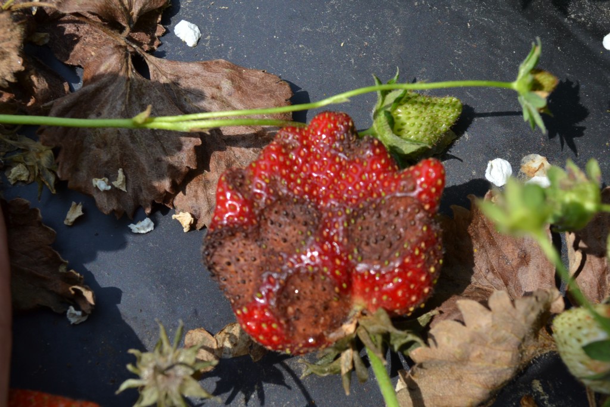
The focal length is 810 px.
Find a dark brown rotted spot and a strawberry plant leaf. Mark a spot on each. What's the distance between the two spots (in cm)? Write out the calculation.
Dark brown rotted spot: pixel (386, 229), depth: about 14.6 cm
Strawberry plant leaf: pixel (157, 147), depth: about 17.1 cm
Offset across the image: about 4.9 cm
Depth offset = 17.1 - 14.6 = 2.5 cm
Total distance = sqrt(offset across the image^2 + depth offset^2) = sqrt(4.9^2 + 2.5^2) = 5.5 cm
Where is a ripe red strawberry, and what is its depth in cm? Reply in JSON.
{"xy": [323, 234], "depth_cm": 14.7}
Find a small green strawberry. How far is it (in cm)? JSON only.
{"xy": [413, 122], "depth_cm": 16.5}
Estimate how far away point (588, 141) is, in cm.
18.4
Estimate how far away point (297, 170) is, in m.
0.151
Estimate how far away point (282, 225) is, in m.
0.147
